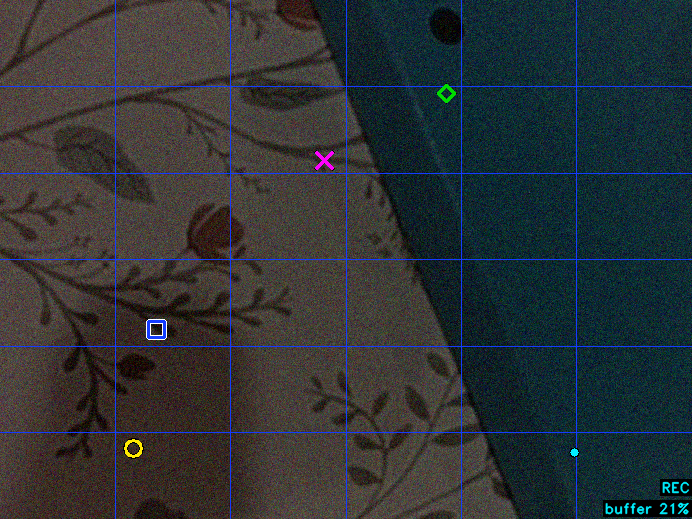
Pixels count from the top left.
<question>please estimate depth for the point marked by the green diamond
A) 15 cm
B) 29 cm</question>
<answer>A</answer>
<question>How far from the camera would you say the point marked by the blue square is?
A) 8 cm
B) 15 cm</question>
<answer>B</answer>
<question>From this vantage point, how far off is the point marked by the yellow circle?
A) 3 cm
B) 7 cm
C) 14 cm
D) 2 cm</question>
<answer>C</answer>
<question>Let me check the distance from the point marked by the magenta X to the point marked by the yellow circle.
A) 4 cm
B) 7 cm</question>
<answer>B</answer>
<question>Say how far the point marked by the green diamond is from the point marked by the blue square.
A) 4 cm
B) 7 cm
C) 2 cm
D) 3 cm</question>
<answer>B</answer>
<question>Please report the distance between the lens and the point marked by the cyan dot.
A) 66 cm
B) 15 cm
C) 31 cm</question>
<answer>B</answer>
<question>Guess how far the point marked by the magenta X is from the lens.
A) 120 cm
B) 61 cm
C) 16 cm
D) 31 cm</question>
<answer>C</answer>
